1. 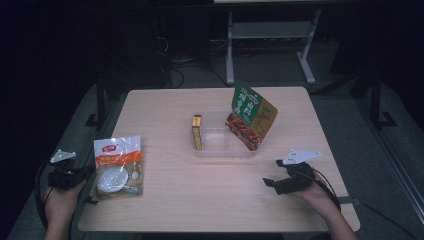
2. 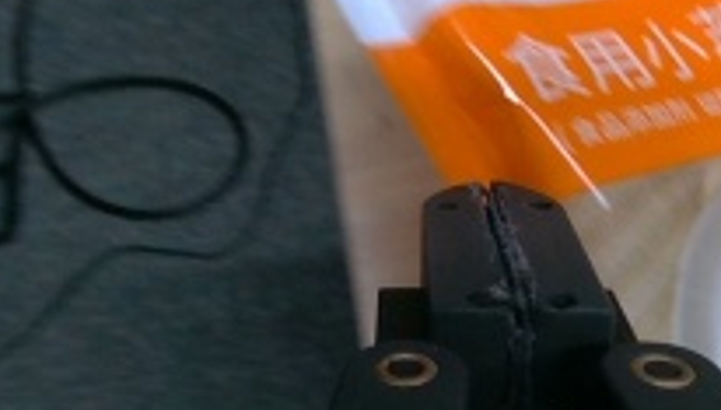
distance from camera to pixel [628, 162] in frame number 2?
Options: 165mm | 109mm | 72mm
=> 109mm
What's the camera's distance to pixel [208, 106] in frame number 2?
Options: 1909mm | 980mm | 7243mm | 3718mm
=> 980mm
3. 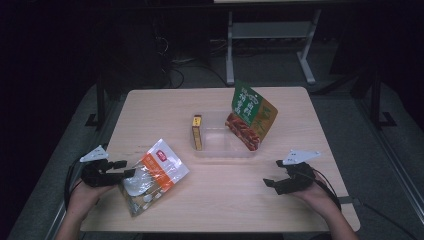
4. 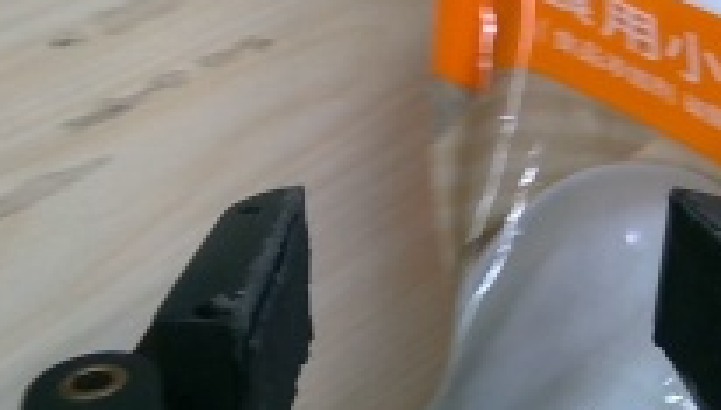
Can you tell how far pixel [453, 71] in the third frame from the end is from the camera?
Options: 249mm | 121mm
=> 121mm
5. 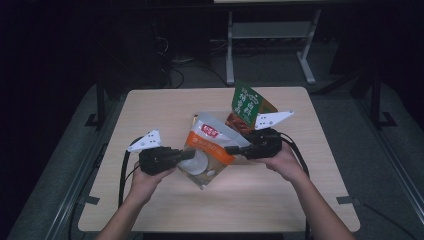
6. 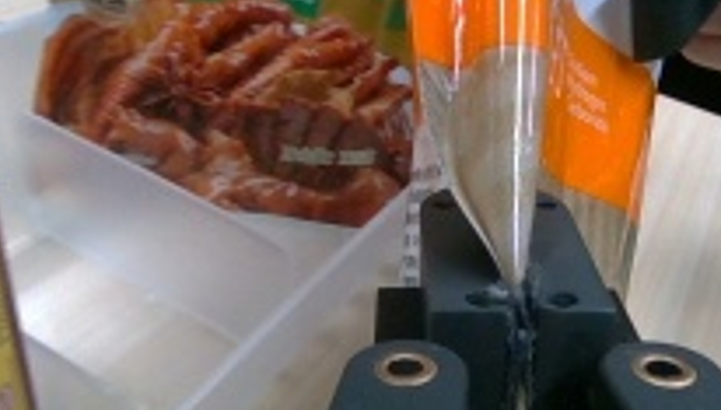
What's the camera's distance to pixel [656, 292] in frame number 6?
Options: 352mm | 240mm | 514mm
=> 352mm
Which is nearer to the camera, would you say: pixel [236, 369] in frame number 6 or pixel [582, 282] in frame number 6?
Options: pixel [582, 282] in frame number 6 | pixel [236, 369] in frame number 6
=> pixel [582, 282] in frame number 6
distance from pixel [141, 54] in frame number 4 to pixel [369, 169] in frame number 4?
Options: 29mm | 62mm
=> 62mm
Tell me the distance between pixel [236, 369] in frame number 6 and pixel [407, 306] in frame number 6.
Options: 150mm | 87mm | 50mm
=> 150mm
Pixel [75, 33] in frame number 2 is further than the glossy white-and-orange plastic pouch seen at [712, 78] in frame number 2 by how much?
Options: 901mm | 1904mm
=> 901mm
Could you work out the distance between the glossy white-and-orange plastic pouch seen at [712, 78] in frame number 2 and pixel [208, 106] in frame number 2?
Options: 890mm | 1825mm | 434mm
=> 890mm
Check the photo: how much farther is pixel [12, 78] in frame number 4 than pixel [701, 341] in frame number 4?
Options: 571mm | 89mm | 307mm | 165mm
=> 89mm
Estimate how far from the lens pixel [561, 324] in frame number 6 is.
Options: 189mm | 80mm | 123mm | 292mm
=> 80mm
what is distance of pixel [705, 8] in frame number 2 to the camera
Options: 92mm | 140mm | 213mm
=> 140mm
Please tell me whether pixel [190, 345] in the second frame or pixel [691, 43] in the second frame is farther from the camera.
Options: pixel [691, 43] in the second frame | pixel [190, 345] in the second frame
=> pixel [190, 345] in the second frame
